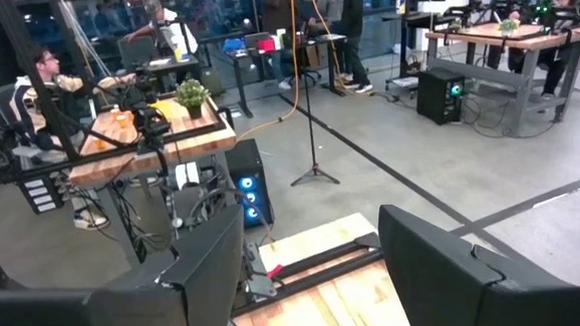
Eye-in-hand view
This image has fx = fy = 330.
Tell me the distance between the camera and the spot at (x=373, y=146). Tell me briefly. About 3.19 m from the camera.
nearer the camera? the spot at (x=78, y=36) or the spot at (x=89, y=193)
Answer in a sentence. That would be the spot at (x=89, y=193).
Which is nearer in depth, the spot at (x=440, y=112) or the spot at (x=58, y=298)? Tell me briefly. The spot at (x=58, y=298), it seems.
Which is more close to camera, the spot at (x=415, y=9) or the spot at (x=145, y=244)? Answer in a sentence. The spot at (x=145, y=244) is in front.
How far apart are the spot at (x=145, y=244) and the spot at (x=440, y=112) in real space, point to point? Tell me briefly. Roughly 3.02 m in a straight line.
